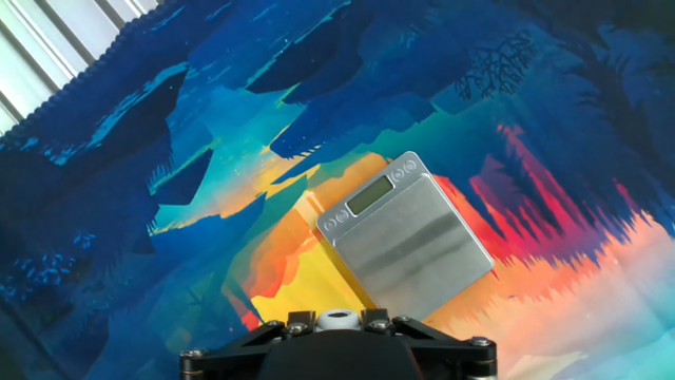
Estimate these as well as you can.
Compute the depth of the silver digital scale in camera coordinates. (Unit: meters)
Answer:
around 0.418 meters
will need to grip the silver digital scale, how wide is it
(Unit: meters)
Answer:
around 0.108 meters
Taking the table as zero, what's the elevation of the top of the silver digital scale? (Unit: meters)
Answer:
around 0.016 meters
